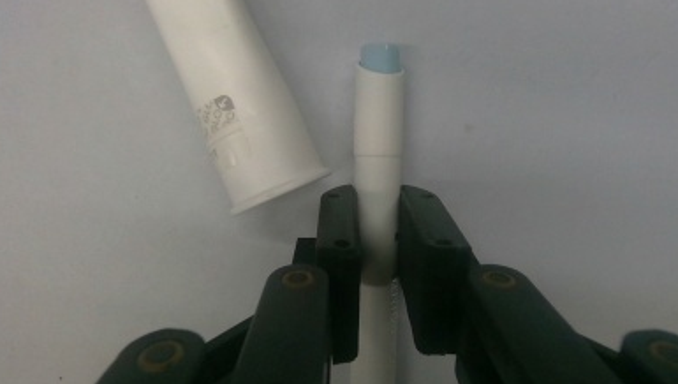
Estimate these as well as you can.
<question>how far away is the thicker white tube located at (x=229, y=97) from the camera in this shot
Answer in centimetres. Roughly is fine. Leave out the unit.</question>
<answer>8</answer>
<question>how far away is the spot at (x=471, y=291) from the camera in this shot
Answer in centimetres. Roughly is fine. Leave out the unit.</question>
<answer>7</answer>
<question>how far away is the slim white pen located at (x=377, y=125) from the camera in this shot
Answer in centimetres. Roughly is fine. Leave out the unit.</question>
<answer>9</answer>
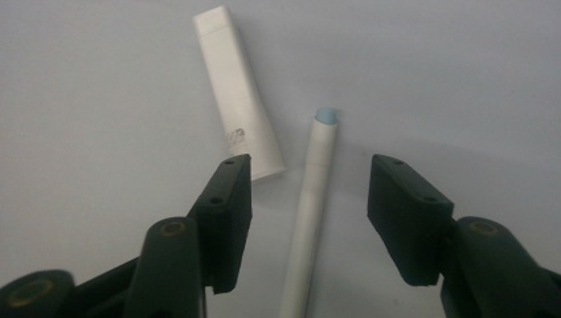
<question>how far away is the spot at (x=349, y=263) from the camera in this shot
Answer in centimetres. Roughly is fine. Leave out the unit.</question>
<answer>15</answer>
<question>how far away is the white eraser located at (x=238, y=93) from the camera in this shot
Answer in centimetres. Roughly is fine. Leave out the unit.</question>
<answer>14</answer>
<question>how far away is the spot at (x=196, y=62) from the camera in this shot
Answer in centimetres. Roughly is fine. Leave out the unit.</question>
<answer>16</answer>
